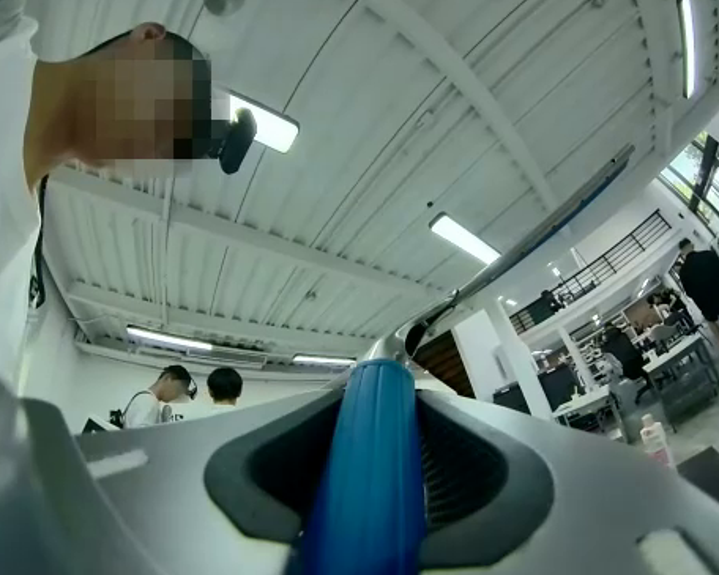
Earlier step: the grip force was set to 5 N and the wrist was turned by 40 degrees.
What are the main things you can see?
Blue handle, people, ceiling lights, desks, railing, bottle
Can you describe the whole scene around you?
I'm looking up into a large, bright indoor workspace with a white ribbed ceiling and long light fixtures. A blue handle is in front of me between my gripper's dark pads, and a person with a pixelated face leans in at the upper left. More people, desks and a railed upper level are in the background.
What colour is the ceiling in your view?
White
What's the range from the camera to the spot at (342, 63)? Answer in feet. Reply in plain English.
Estimated at 3.7 feet.
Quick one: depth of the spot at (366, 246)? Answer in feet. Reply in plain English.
Estimated at 8.2 feet.
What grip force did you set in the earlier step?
I set the grip force to 5 N.
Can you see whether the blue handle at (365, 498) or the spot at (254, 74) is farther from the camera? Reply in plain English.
The spot at (254, 74) is further.
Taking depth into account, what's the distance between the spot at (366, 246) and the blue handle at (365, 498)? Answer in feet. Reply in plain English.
Somewhere around 8.2 feet.
